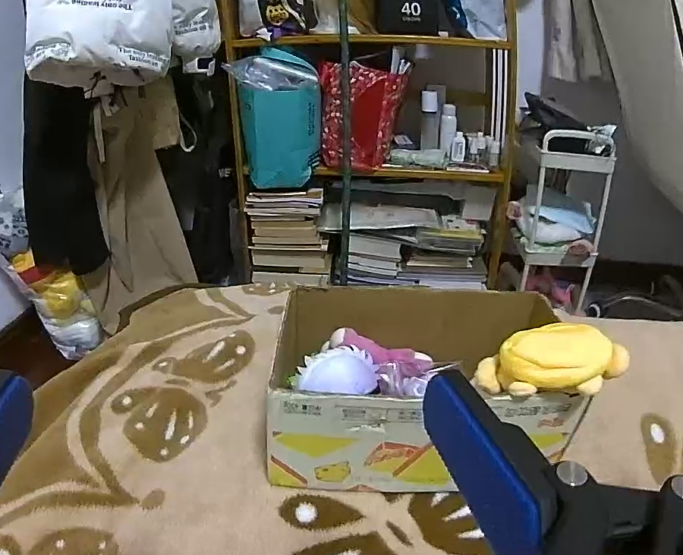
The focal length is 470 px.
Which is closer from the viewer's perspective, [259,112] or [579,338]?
[579,338]

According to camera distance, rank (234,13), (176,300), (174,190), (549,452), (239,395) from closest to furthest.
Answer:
(549,452) → (239,395) → (176,300) → (234,13) → (174,190)

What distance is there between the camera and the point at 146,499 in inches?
13.11

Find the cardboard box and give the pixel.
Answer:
(417, 443)

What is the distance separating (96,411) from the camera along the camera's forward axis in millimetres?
425

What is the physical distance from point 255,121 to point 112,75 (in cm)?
34.2

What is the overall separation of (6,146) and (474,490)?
4.166 ft

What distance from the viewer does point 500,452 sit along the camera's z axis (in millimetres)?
83

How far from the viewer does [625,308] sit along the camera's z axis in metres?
1.276

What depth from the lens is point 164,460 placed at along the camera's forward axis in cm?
37.5

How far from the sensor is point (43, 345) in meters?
1.146

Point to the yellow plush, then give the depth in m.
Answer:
(550, 356), 0.290 m

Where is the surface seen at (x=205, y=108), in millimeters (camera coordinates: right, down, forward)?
(-358, -458, 1173)

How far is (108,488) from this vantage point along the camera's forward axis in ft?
1.110

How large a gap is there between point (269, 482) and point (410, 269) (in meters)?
0.957

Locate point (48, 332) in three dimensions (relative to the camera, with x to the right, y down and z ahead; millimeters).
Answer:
(-774, 163, 1079)

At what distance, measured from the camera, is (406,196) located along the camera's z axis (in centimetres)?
120.7

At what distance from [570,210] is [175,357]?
988mm

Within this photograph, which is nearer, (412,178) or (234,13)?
(234,13)
